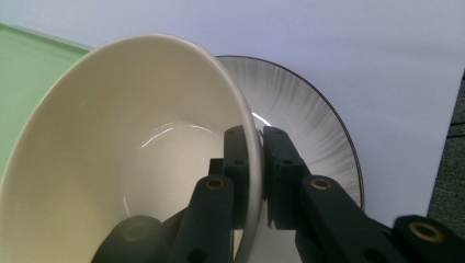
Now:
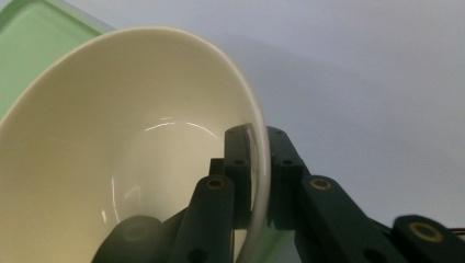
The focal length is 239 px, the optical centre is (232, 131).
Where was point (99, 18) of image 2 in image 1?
[42, 28]
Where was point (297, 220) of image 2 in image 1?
on the gripper
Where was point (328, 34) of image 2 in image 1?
[166, 13]
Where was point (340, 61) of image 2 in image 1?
[170, 25]
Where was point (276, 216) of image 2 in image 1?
on the gripper
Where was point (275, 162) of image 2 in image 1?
on the gripper
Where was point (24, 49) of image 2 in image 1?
out of view
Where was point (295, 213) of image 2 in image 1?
on the gripper
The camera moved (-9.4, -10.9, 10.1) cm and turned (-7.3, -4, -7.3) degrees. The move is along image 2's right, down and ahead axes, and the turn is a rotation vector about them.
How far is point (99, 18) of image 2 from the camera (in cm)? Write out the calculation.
Match in image 1: (42, 28)
Lens distortion: small
With the camera's turn undone = (42, 28) rotated by (7.3, 4, 7.3) degrees = (72, -27)
Shift in y = -27 - 18 = -45 px
Pixels from centre = -27 - 131 = -158 px
Depth = (focal length * move down - pixels from centre * move ahead) / shift = (239 * (-10.9) - (-158) * 10.1) / (-45) = (-2605.1 - (-1595.8)) / (-45) = -1009.3 / (-45) = 22.4 cm
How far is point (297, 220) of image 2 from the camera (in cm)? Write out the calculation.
Match in image 1: it moves with the camera, so can't triangulate
Estimated depth: about 7.5 cm
